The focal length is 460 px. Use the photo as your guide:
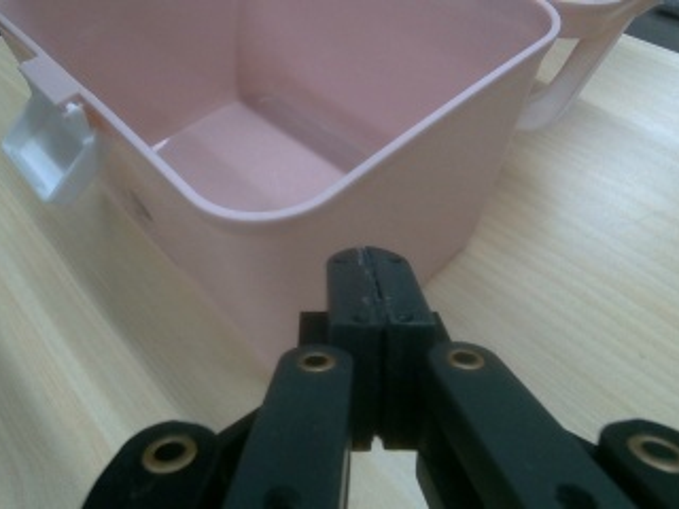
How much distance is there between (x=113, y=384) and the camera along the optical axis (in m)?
0.222

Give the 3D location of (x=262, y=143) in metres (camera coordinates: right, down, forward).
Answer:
(-0.055, -0.078, 0.322)

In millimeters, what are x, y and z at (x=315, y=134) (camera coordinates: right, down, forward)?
(-18, -85, 327)

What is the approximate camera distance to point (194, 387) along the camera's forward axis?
0.727ft

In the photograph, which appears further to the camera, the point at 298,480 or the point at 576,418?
the point at 576,418

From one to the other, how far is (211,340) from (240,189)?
0.106m

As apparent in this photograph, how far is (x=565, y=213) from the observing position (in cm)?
28.7

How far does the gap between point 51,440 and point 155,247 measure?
11.3 centimetres

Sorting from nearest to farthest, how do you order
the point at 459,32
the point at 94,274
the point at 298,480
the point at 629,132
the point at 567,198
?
the point at 298,480
the point at 459,32
the point at 94,274
the point at 567,198
the point at 629,132

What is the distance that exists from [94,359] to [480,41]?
9.45 inches

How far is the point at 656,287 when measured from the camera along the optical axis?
25.6 cm

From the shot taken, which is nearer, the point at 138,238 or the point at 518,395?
the point at 518,395

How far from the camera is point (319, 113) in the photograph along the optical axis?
33.0 cm

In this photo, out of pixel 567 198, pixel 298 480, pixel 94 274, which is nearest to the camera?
pixel 298 480

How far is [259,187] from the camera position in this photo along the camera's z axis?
29.8 centimetres

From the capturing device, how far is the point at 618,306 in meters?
0.249

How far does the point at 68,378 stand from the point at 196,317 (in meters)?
0.068

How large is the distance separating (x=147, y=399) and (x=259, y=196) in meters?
0.138

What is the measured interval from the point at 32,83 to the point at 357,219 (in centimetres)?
12.4

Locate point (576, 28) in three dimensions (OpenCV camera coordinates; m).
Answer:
(0.101, -0.097, 0.201)

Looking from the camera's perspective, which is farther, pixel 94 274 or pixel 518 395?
pixel 94 274

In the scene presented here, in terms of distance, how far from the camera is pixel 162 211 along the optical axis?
0.549ft

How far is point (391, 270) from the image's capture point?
0.100 metres
